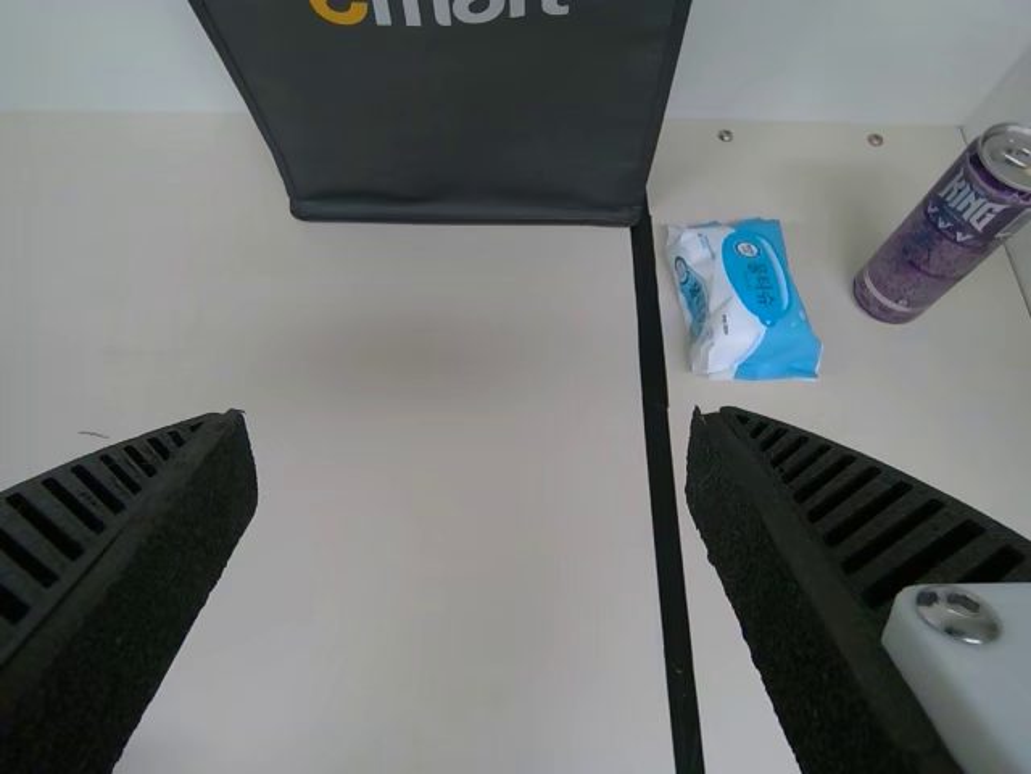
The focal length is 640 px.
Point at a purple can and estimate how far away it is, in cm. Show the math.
Pixel: (978, 205)
Edges: (925, 200), (986, 253)
Size in pixels = sqrt((986 - 925)**2 + (253 - 200)**2) = 81 px
Real size ~ 5.2 cm
Distance = focal length * real size / size in pixels = 640 * 5.2 / 81 = 41.1 cm
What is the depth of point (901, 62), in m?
0.544
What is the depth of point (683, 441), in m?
0.459
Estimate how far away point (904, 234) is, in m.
0.449
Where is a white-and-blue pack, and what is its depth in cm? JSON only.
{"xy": [743, 307], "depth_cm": 44.2}
